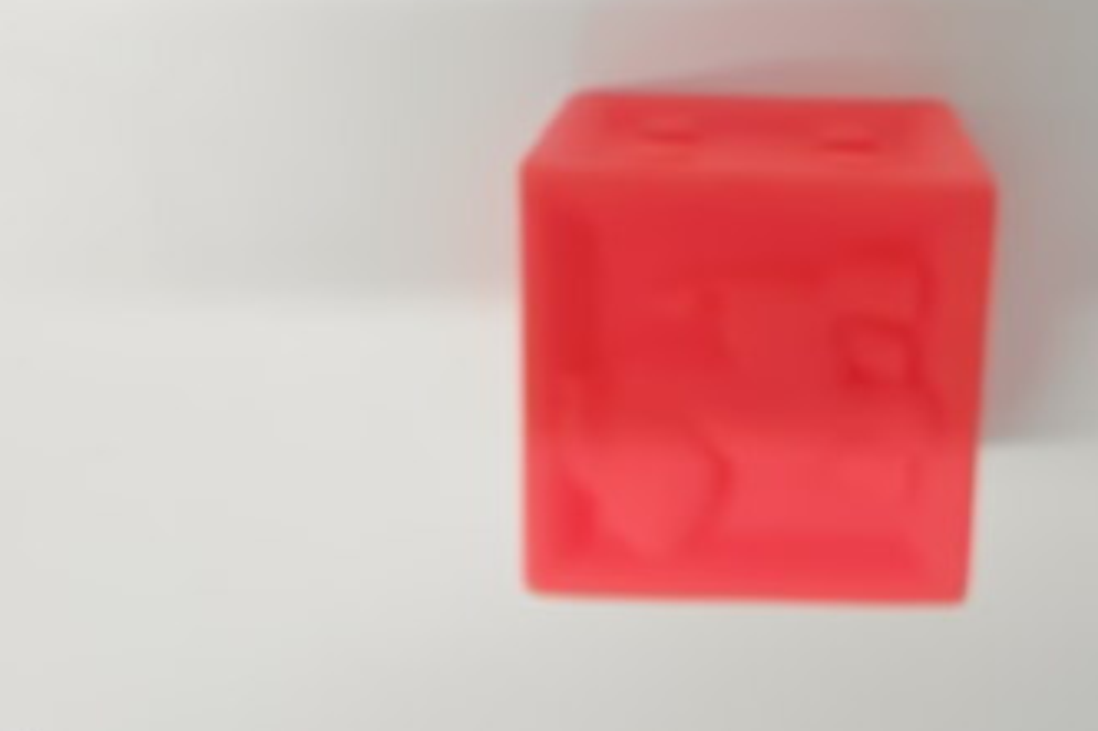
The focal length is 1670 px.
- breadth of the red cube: 5.2 cm
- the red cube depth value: 19.1 cm
